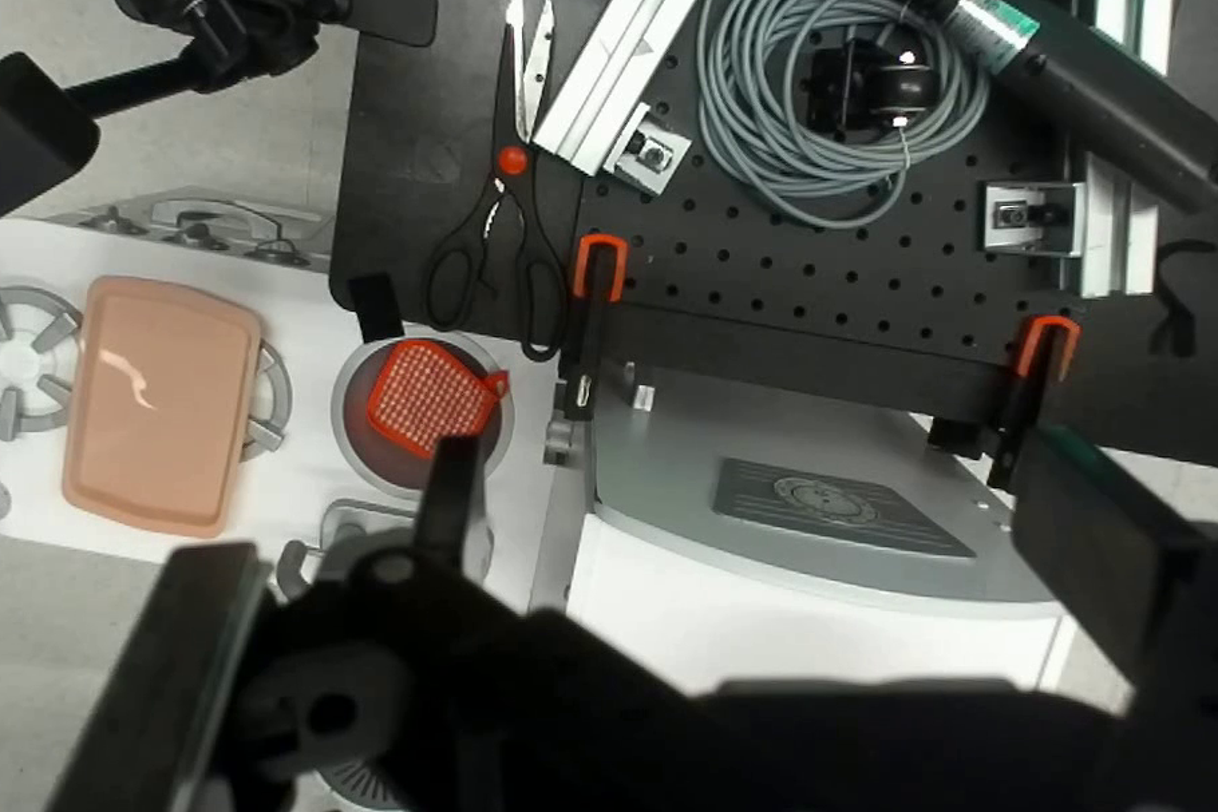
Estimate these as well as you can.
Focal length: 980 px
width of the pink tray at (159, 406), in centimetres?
15.3 cm
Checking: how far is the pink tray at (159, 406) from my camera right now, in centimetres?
86.8 cm
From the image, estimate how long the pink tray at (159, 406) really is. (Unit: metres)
0.228 m
